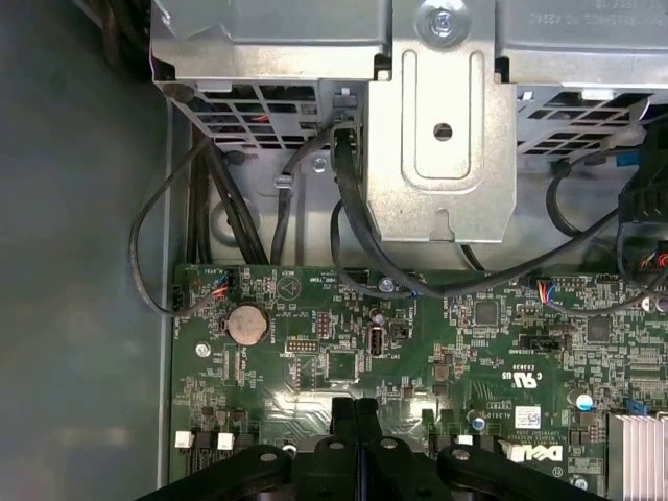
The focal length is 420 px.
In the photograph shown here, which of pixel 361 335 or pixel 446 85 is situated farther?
pixel 361 335

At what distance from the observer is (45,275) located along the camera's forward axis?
4.72 inches

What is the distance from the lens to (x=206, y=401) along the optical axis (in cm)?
21.4

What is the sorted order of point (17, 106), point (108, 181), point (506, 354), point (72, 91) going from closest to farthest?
point (17, 106) < point (72, 91) < point (108, 181) < point (506, 354)

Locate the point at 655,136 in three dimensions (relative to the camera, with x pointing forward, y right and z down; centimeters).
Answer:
(16.2, 12.8, -4.7)

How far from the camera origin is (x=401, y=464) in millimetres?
100

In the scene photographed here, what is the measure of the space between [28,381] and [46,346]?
11mm

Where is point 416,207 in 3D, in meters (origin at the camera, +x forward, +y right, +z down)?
(0.133, 0.027, -0.015)

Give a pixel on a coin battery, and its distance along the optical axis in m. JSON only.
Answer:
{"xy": [247, 324], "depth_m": 0.209}

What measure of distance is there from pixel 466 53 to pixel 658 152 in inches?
3.52

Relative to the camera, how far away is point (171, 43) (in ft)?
0.451

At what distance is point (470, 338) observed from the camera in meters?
0.213

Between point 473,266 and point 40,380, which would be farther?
point 473,266

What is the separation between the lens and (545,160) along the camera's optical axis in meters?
0.229

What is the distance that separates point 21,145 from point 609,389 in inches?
10.48

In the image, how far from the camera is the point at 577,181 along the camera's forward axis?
22.9cm

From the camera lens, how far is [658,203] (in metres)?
0.150

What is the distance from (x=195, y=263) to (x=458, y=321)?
14.5 centimetres
